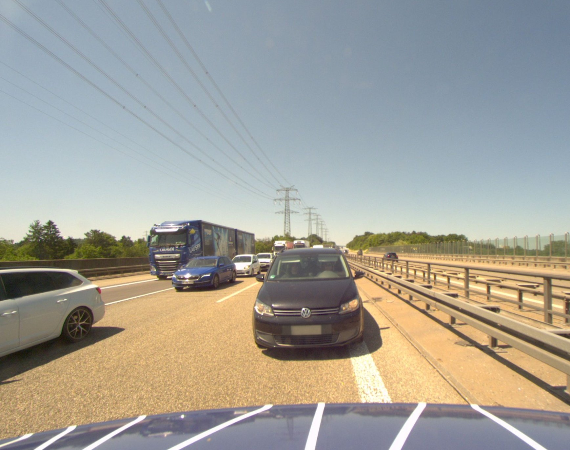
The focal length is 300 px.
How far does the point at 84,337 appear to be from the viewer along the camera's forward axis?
5.94m

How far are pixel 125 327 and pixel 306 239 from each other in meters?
56.4

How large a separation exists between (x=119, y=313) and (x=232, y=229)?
63.7 feet

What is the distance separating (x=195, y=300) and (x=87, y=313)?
522 cm

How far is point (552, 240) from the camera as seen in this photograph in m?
27.9

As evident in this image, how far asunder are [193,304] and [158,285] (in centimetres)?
811

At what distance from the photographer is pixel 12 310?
4.85 m

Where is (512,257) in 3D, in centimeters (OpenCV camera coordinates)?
(2879, 394, 3408)

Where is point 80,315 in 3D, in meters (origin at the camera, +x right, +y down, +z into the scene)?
(-3.74, 1.71, 5.92)

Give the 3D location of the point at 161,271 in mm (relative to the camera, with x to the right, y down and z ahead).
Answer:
(-7477, 2949, 19378)

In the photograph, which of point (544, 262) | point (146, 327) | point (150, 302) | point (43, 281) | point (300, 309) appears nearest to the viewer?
point (300, 309)

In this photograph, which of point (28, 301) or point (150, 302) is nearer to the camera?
point (28, 301)

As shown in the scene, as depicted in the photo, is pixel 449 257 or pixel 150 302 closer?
pixel 150 302

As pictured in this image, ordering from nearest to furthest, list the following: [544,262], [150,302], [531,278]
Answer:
[150,302] → [531,278] → [544,262]

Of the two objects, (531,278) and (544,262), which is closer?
(531,278)

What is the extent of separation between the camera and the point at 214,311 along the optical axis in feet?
29.0

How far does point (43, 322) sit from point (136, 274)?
22.7 meters

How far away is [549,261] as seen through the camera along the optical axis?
27.9 m

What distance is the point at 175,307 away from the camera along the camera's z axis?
32.3 feet

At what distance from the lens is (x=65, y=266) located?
2119 cm

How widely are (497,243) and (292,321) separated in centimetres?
4460

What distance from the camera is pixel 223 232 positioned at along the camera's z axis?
25758 millimetres

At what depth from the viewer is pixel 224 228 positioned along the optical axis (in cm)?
2603
